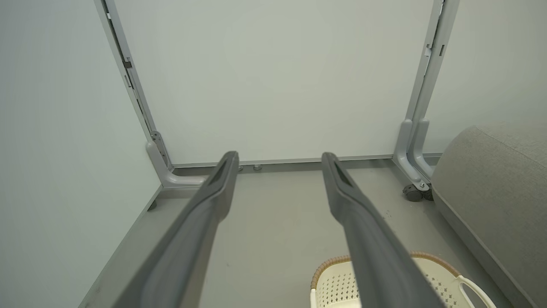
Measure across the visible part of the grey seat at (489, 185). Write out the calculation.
Real size ≈ 35.4 cm
Edges: (489, 126), (489, 273)
Size in pixels = 273 - 126 = 147 px
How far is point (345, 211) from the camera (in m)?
0.078
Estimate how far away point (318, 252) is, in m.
0.607
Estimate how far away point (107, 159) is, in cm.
53.2
